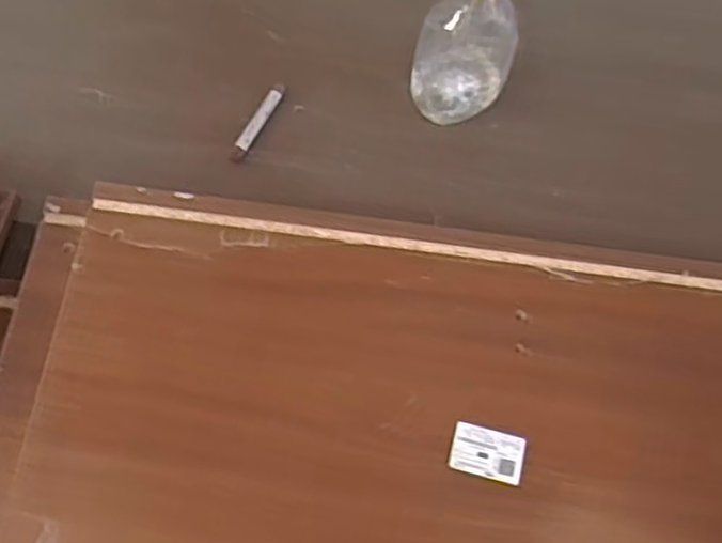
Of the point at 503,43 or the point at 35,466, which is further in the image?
the point at 503,43

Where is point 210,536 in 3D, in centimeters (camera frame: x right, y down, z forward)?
(-13.0, 22.9, 66.9)

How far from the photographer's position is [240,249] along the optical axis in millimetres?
717

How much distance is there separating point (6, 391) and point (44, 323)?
0.221ft

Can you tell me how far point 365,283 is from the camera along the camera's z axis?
0.719 metres

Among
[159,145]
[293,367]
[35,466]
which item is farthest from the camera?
[159,145]

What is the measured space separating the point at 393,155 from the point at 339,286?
0.196 meters

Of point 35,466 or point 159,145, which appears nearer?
point 35,466

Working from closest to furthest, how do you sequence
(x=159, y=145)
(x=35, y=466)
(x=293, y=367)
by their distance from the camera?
(x=35, y=466), (x=293, y=367), (x=159, y=145)

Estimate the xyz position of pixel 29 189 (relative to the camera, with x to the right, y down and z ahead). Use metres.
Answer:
(-0.331, -0.082, 0.770)

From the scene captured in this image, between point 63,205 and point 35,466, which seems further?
point 63,205

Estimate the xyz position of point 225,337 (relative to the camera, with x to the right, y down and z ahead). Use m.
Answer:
(-0.123, 0.060, 0.703)

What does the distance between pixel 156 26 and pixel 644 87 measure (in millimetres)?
624

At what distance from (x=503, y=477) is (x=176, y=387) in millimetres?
295

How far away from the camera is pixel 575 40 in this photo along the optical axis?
1042 mm

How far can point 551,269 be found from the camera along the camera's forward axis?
722mm

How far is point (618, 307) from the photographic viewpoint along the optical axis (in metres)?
0.708

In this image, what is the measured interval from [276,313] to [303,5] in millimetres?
389

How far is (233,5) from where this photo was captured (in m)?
0.886

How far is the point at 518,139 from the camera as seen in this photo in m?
0.870

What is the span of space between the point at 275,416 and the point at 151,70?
1.367ft

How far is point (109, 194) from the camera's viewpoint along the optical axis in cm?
71.9

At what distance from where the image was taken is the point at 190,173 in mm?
796
